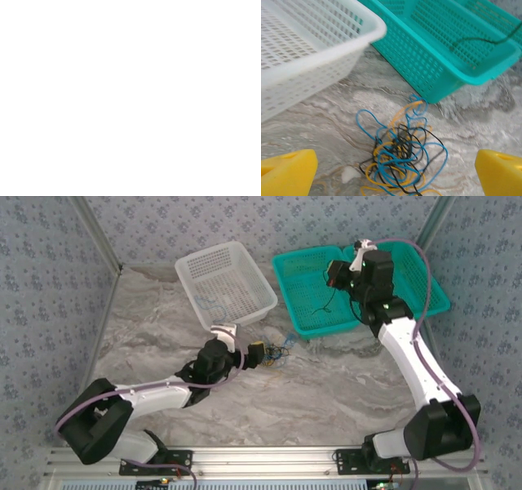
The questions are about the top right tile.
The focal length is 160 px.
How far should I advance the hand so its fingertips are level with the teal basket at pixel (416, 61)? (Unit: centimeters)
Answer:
19.8 cm
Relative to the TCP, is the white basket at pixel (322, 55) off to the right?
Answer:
no
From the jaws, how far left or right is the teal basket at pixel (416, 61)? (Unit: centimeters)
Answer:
3.4 cm to the right
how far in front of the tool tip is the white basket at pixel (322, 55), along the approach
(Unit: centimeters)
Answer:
8.1 cm
